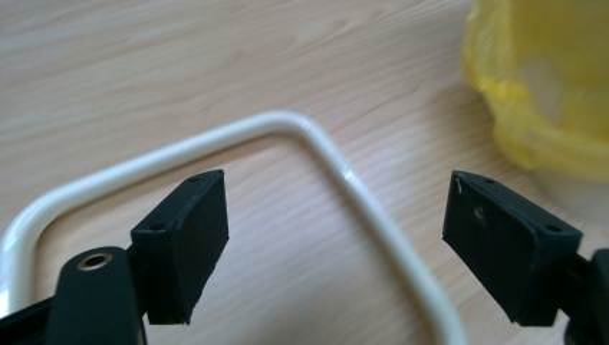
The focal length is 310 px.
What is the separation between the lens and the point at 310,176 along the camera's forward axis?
17.3 cm

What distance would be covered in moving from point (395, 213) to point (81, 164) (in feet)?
0.58

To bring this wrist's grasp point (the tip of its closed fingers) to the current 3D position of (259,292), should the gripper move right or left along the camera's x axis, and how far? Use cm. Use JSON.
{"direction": "left", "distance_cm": 3.0}

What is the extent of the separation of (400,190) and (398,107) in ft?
0.21

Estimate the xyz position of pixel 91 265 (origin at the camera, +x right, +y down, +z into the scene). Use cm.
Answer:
(-4.5, 1.9, 6.5)

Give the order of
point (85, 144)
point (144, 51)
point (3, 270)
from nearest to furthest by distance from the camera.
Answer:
point (3, 270)
point (85, 144)
point (144, 51)

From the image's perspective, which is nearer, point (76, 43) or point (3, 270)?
point (3, 270)

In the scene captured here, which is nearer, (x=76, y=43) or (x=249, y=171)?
(x=249, y=171)

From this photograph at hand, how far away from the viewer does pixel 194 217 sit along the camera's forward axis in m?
0.08

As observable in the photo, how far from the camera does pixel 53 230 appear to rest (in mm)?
154

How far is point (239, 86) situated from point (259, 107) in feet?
0.08

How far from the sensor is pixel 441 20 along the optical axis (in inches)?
10.27

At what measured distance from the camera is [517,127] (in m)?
0.17

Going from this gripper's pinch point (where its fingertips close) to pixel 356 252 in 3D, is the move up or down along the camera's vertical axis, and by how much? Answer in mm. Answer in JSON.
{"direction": "down", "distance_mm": 30}

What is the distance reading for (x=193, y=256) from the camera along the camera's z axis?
7.7 centimetres

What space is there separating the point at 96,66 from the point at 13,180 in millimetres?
99

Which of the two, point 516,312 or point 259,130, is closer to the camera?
point 516,312

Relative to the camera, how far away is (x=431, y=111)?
20.1cm

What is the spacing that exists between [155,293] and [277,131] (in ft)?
0.41

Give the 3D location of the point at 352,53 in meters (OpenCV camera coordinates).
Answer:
(0.036, -0.090, 0.235)

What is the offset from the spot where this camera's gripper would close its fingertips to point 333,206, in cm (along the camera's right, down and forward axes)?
(0.5, 1.0, 4.9)

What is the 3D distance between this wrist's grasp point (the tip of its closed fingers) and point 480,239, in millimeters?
49

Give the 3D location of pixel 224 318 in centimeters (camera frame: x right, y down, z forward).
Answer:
(-3.4, 6.2, 13.2)

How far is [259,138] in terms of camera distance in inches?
7.39

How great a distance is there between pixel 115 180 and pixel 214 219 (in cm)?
9.8

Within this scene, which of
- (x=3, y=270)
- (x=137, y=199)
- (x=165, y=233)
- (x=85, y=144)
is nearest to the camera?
(x=165, y=233)

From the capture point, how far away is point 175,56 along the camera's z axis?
232mm
